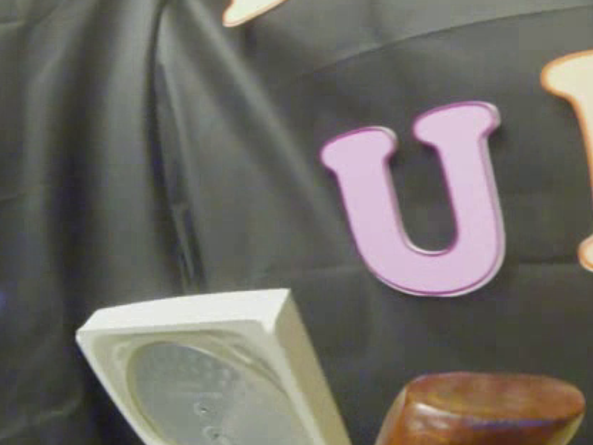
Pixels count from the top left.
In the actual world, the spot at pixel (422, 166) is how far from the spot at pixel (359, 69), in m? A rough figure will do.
approx 0.21m

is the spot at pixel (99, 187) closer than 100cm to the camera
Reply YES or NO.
YES

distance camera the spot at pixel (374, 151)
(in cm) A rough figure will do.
Around 67cm.

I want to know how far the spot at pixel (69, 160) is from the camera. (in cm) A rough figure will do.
Roughly 82cm from the viewpoint.

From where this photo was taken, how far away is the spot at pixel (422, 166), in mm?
Looks like 634mm.

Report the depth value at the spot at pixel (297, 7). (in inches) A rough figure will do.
Estimated at 29in.

